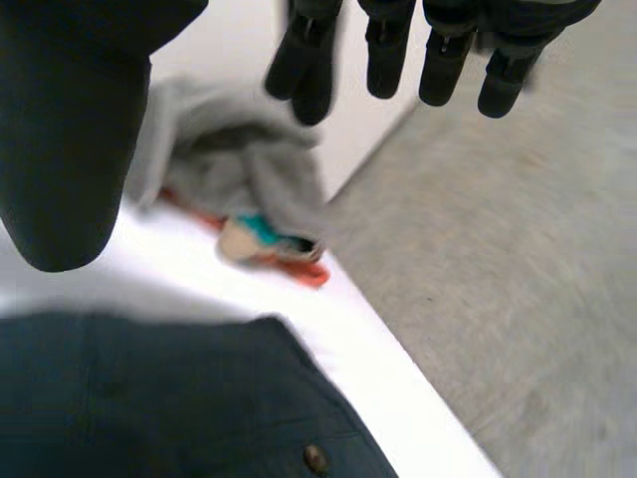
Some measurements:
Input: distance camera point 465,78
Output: Around 847 millimeters
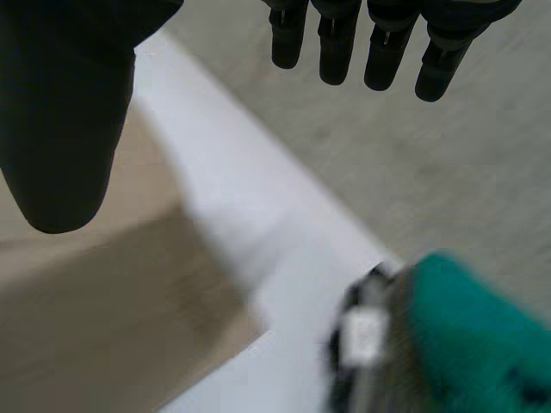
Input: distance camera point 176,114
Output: Around 453 millimeters
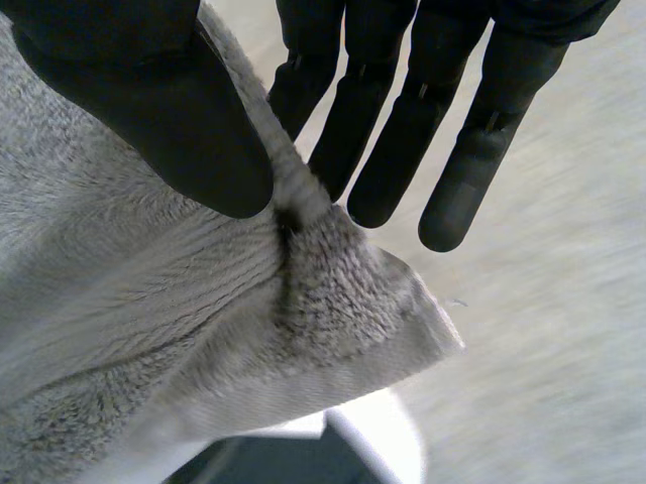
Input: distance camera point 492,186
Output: Around 516 millimeters
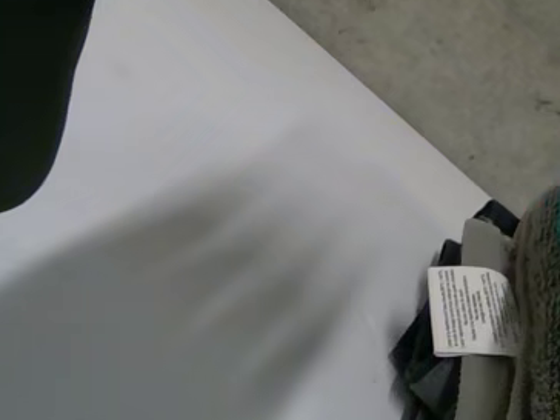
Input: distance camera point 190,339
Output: Around 216 millimeters
